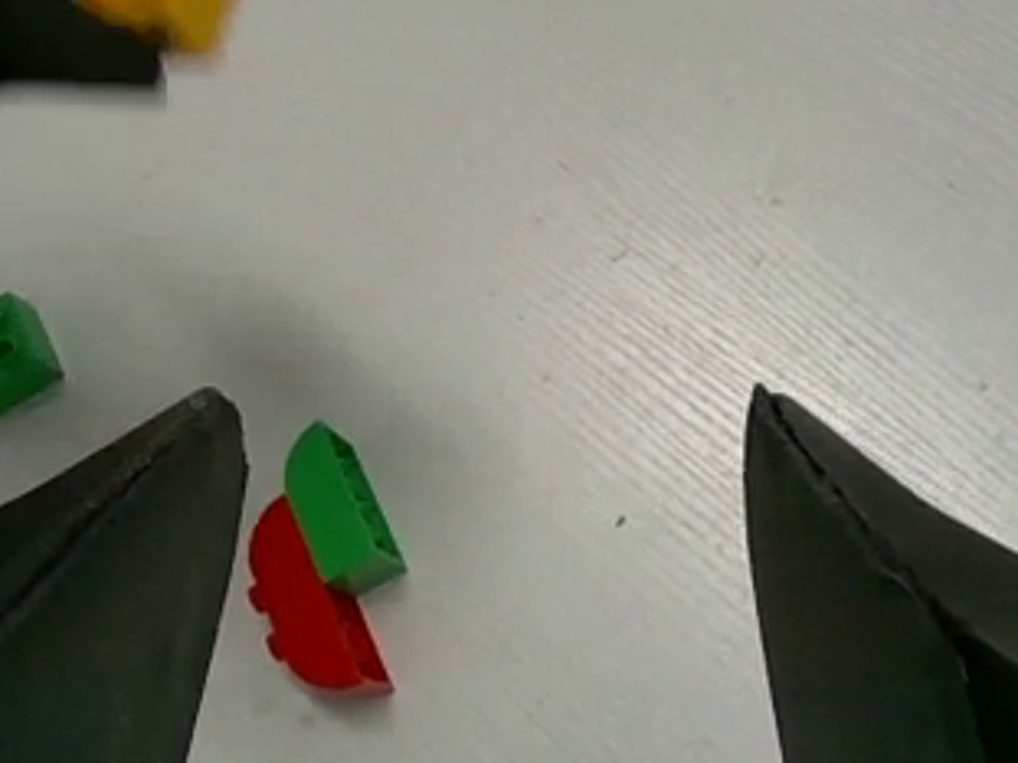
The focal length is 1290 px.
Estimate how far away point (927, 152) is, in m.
0.432
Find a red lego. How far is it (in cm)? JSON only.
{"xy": [325, 646], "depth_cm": 37.7}
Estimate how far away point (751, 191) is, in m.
0.438
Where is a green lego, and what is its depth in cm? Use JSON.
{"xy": [345, 532], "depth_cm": 38.8}
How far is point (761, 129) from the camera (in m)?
0.446
